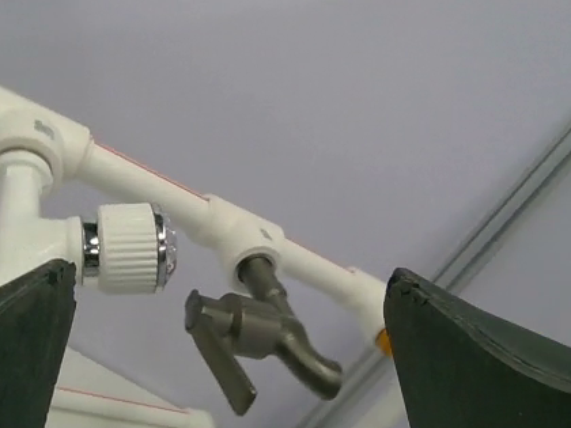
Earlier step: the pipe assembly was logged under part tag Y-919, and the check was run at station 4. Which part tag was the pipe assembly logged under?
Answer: Y-919
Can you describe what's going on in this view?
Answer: The camera looks at a run of white pipes with tee fittings against a plain pale grey background. A grey tap with a lever handle hangs from one fitting, and a white ribbed knob with shiny trim sits to its left. Two dark gripper fingers show at the lower left and right edges.
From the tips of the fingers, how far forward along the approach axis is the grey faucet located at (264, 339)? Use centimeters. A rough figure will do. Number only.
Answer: 3
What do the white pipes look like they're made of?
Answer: They look like they're made of white plastic.
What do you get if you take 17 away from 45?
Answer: Taking 17 away from 45 leaves 28.
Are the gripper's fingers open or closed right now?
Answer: The gripper is open, with a wide gap between its two fingers.
